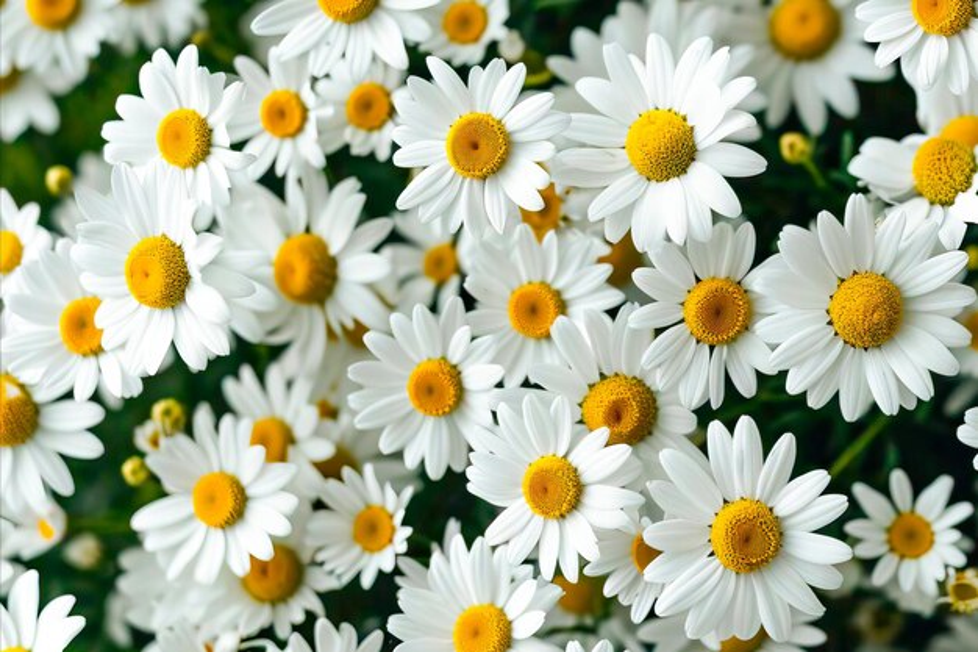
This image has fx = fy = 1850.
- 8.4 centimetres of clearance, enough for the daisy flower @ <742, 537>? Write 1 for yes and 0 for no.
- 1
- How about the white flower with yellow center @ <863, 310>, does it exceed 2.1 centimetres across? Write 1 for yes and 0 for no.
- 1
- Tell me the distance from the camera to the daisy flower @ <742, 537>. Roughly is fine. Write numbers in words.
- Thirty-four centimetres
